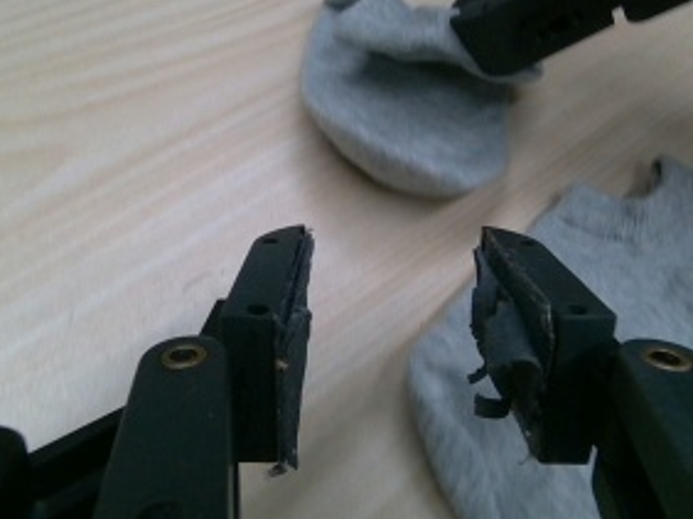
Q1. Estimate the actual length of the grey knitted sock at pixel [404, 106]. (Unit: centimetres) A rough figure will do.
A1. Around 8 centimetres

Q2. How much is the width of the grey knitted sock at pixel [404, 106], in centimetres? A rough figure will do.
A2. Around 5 centimetres

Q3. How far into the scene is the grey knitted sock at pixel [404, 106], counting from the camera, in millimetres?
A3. Around 179 millimetres

